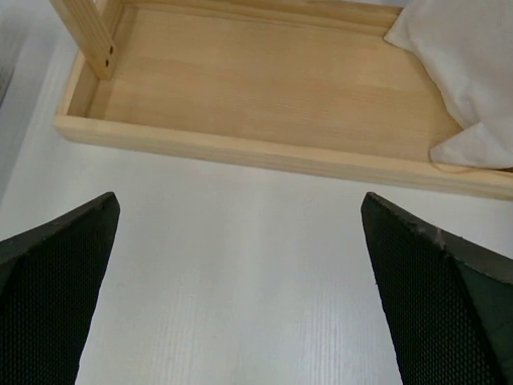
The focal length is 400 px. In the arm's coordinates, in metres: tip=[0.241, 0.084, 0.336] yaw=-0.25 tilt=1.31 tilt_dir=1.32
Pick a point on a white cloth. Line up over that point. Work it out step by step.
White cloth: pixel (487, 26)
Going straight down, the gripper lands at: (245, 285)
Error right in the picture ≈ 0.271 m
Error up in the picture ≈ 0.261 m
Picture right, in the arm's axes = (cos(yaw), sin(yaw)) = (cos(-0.25), sin(-0.25)) = (0.969, -0.247)
Picture up, in the arm's axes = (-sin(yaw), cos(yaw)) = (0.247, 0.969)
Move = error right × picture right + error up × picture up = 0.271 × (0.969, -0.247) + 0.261 × (0.247, 0.969) = (0.327, 0.186) m
Target = tip + move = (0.241, 0.084) + (0.327, 0.186) = (0.568, 0.270) m
Length of the move = √(0.327² + 0.186²) = 0.376 m
Lined up before the move (within 0.02 m)? 0.376 ≥ 0.02, so no
